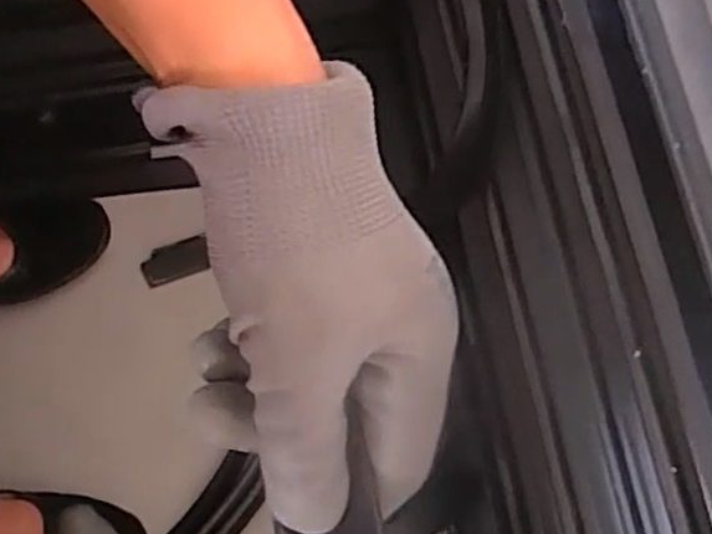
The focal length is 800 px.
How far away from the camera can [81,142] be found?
679 mm

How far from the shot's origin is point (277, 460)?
0.221 m

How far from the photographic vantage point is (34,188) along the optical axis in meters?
0.656

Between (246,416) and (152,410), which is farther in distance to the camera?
(152,410)

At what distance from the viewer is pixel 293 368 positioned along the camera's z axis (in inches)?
8.21

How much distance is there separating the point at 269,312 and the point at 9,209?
1.713 ft

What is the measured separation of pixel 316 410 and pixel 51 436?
0.498 meters

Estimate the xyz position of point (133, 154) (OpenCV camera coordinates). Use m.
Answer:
(-0.200, -0.101, 0.691)

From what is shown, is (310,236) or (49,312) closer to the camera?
(310,236)

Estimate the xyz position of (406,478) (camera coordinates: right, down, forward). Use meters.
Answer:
(0.013, 0.061, 0.235)

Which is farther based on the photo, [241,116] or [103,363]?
[103,363]

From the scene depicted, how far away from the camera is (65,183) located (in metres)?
0.668

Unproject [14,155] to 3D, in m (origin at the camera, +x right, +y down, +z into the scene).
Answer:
(-0.298, -0.098, 0.656)

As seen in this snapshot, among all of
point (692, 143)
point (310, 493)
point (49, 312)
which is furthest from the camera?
point (49, 312)

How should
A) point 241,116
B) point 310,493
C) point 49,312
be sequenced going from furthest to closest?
point 49,312
point 310,493
point 241,116

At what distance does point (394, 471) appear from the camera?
0.234 metres

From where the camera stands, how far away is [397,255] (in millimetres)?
219

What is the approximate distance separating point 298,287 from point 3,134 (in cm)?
55.7

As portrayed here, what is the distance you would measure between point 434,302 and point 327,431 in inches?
1.81

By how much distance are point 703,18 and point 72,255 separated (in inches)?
18.98

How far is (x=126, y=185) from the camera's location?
0.691 metres

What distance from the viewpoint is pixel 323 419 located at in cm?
21.6

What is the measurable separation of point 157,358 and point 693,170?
1.472 ft
